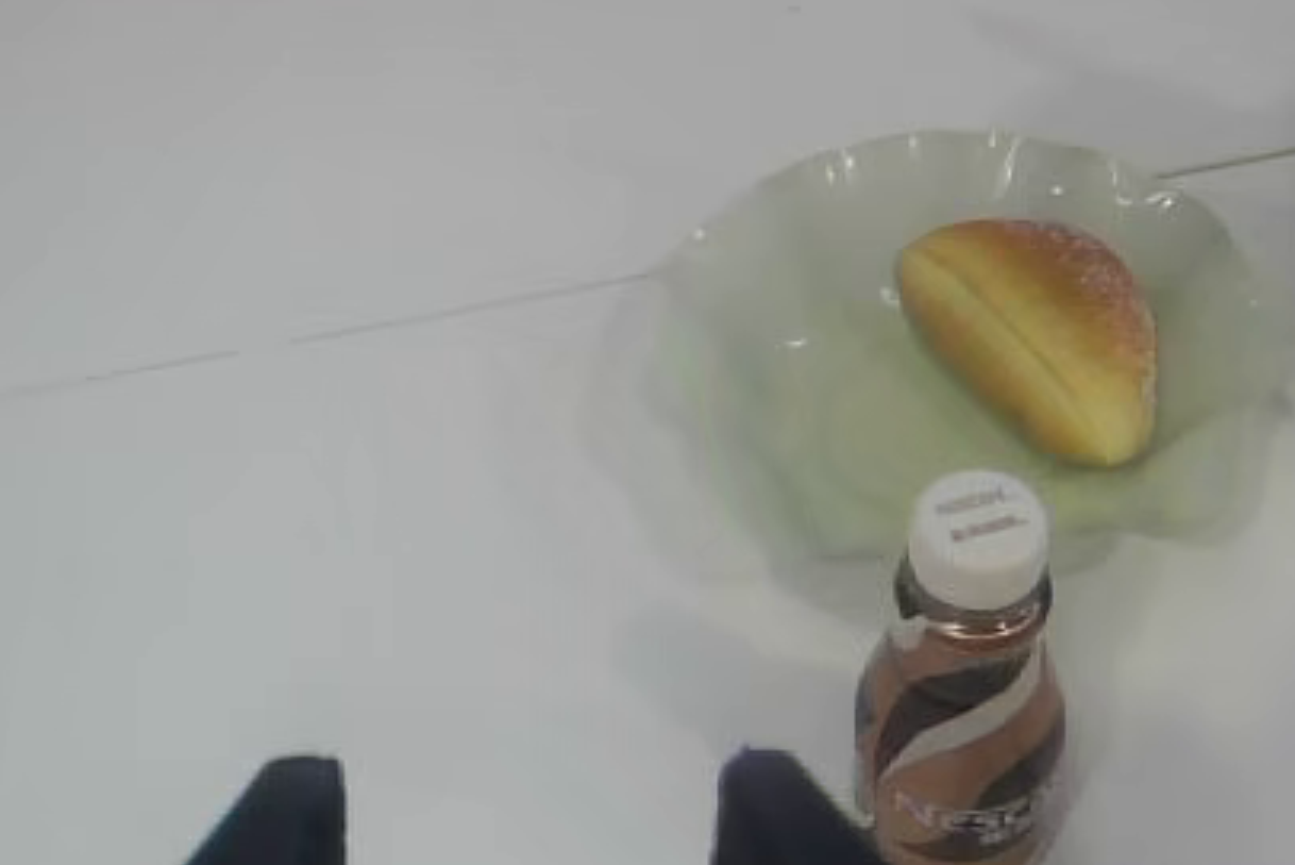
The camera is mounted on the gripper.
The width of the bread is 0.066 metres.
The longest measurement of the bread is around 0.102 metres.
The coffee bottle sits 0.400 metres from the camera.
